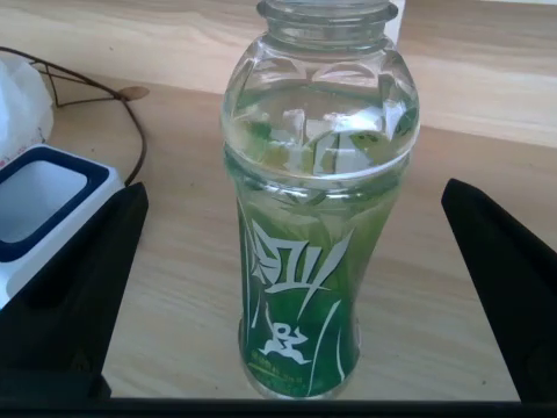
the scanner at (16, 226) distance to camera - 23.5 centimeters
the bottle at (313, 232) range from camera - 12.0 centimeters
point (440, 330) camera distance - 24.6 centimeters
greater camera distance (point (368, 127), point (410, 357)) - Point (410, 357)
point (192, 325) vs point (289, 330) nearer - Point (289, 330)
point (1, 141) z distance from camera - 34.2 centimeters
